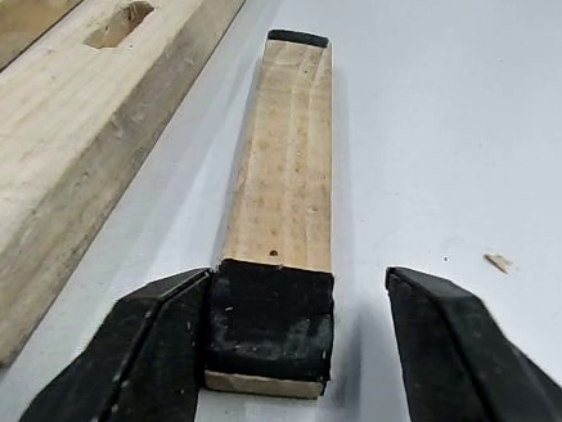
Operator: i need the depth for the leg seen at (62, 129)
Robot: 0.101 metres.
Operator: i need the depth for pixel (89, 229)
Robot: 0.105 metres.
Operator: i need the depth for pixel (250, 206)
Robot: 0.107 metres.
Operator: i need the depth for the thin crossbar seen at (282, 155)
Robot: 0.122 metres.
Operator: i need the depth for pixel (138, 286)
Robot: 0.100 metres.
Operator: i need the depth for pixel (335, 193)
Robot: 0.127 metres.
